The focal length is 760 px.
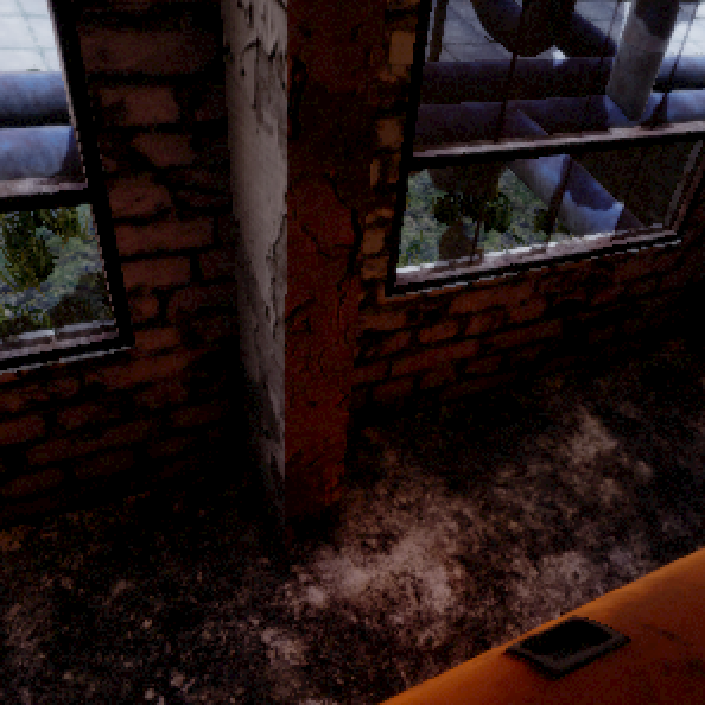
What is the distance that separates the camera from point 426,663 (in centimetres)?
496

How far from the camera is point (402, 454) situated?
619 cm

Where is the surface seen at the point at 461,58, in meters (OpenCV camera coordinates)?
(1.95, -4.88, 13.22)

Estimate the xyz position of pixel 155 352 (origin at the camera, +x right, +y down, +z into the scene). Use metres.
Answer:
(-1.13, 0.03, 4.99)

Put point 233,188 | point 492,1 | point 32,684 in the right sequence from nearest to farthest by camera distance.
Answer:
point 233,188 < point 32,684 < point 492,1

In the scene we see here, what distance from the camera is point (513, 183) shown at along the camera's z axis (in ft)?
34.1

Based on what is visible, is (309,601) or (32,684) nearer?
(32,684)

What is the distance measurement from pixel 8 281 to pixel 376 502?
413cm

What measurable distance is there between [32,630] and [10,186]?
2.66m

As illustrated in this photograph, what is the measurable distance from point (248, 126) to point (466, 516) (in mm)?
3273

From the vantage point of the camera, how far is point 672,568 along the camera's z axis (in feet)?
11.6

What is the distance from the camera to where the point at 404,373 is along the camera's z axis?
19.9 ft

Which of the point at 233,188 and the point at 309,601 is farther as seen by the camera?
the point at 309,601

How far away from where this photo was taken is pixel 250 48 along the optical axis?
3587mm

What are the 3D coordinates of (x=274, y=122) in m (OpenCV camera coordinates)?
(-0.29, -0.97, 3.53)

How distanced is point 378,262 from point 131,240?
1.52 metres

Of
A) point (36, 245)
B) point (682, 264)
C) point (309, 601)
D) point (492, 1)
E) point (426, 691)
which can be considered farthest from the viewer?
point (492, 1)

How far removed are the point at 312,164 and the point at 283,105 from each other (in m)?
0.28

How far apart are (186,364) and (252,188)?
1.50m

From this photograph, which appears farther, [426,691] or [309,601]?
[309,601]

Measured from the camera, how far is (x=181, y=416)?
5.43 meters

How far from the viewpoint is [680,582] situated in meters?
3.27

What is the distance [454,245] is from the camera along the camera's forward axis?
30.1 feet
